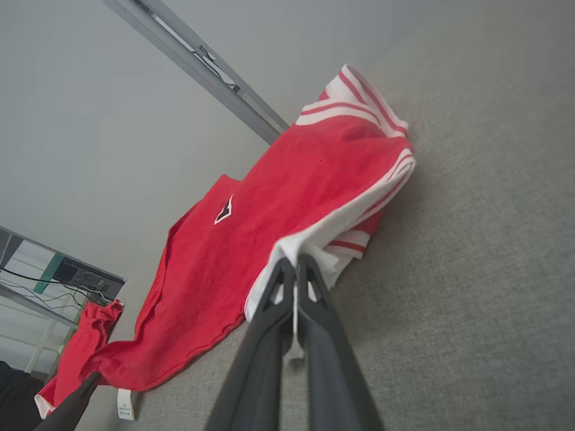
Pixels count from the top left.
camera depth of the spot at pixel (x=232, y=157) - 783 millimetres
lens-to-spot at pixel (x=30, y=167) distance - 840 millimetres
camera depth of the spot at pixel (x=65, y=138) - 765 millimetres
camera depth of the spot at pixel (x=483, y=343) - 116 millimetres
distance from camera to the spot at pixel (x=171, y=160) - 800 millimetres
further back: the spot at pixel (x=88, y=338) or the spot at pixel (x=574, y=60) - The spot at pixel (x=88, y=338)
